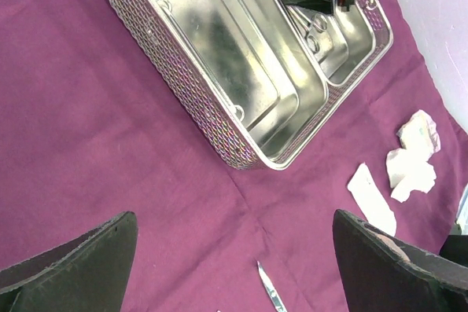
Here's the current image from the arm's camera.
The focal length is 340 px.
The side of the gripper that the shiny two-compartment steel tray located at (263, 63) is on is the right.
